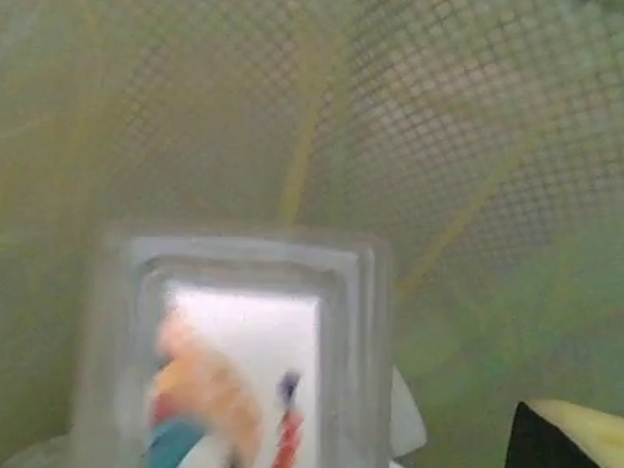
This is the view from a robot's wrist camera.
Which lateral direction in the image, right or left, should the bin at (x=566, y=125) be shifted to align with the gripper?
left
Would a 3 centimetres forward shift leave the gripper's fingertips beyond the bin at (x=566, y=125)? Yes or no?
no
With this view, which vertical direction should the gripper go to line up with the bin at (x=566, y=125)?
up
